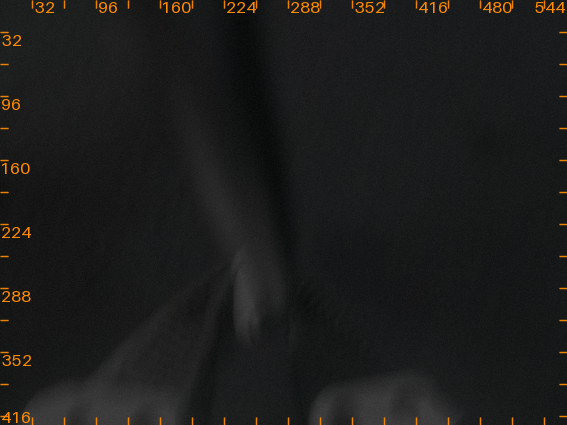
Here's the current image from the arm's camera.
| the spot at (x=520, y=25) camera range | 19 cm |
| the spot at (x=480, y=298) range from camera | 19 cm |
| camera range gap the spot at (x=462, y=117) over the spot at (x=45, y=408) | 12 cm |
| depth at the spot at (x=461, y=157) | 19 cm |
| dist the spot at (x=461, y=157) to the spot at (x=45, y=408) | 18 cm |
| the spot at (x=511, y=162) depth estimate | 19 cm |
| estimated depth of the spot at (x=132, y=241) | 18 cm |
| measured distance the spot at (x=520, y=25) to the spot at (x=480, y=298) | 13 cm |
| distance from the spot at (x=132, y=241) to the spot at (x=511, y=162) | 18 cm |
